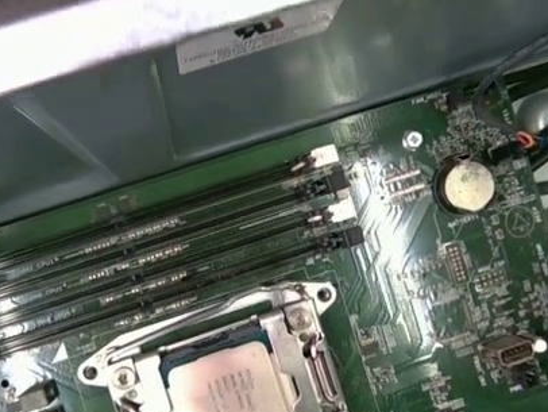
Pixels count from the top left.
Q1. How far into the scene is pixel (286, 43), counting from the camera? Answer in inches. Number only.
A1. 4.3

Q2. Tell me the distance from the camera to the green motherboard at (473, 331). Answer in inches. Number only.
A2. 8.5

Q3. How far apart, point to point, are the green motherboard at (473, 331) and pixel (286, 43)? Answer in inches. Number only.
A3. 6.1

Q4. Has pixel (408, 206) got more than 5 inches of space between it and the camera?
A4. yes

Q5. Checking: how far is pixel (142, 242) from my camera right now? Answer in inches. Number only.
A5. 7.8

